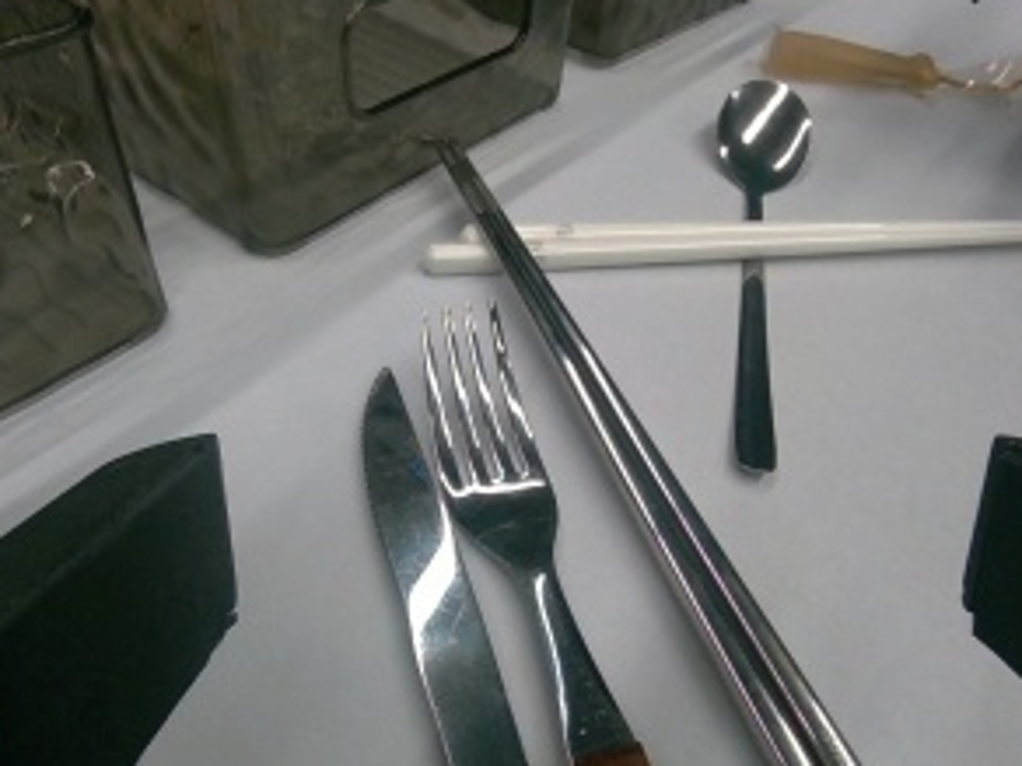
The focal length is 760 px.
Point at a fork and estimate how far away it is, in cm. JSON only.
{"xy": [488, 466], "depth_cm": 17.7}
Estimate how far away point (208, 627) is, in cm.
8.3
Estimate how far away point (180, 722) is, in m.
0.14
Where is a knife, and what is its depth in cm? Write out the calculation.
Location: (453, 659)
Opposite edges: (408, 617), (475, 595)
Size in the image = sqrt((475 - 408)^2 + (617 - 595)^2) = 71 px
Actual size: about 1.4 cm
Distance = focal length * actual size / size in the image = 760 * 1.4 / 71 = 15.0 cm
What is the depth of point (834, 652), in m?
0.16
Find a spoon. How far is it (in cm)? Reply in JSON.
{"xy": [761, 117], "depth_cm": 27.8}
